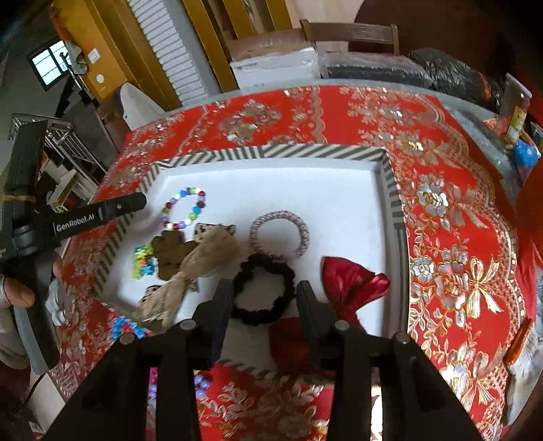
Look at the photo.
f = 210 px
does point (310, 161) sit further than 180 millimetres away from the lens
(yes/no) Yes.
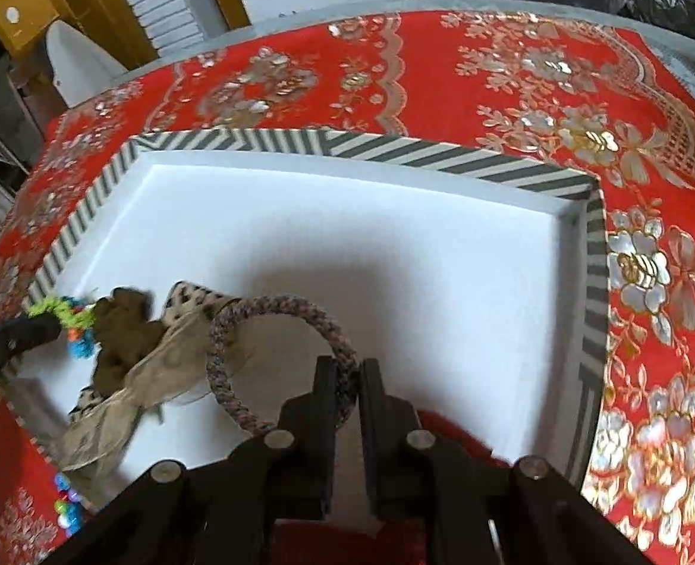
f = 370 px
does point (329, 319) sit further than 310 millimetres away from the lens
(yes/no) No.
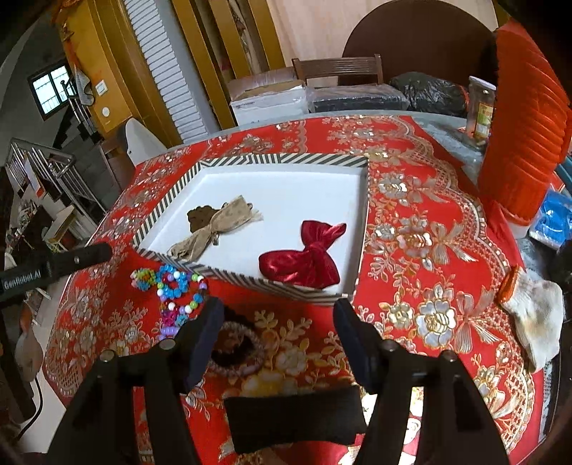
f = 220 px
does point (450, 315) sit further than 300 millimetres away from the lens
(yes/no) No.
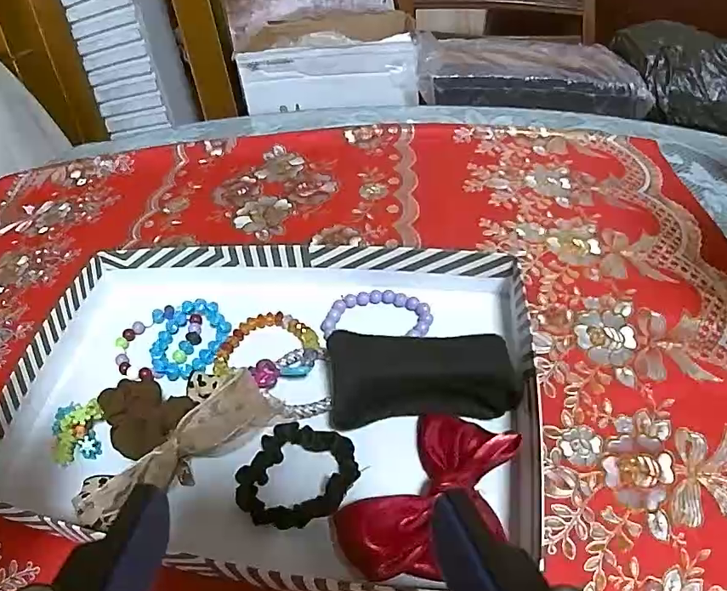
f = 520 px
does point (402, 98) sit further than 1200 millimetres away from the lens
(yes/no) No.
